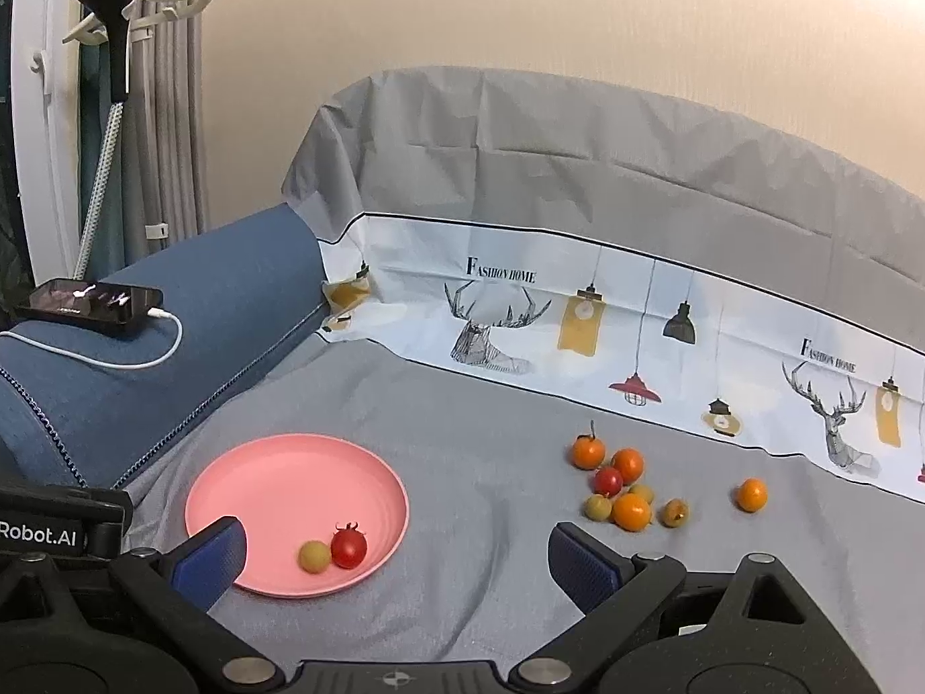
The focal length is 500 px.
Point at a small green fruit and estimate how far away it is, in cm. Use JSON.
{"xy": [314, 555], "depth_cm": 39.6}
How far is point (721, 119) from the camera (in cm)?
58.9
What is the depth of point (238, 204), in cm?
111.4
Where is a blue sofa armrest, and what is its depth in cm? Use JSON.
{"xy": [148, 374], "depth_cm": 43.6}
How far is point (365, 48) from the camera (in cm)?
81.8
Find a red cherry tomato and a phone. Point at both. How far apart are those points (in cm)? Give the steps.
Red cherry tomato: pixel (350, 547), depth ≈ 40.1 cm
Phone: pixel (91, 304), depth ≈ 42.7 cm
Gap in the image plane ≈ 34.4 cm
Depth gap = 42.7 - 40.1 = 2.6 cm
Total distance = √(gap in the image plane² + depth gap²) = √(34.4² + 2.6²) = 34.5 cm
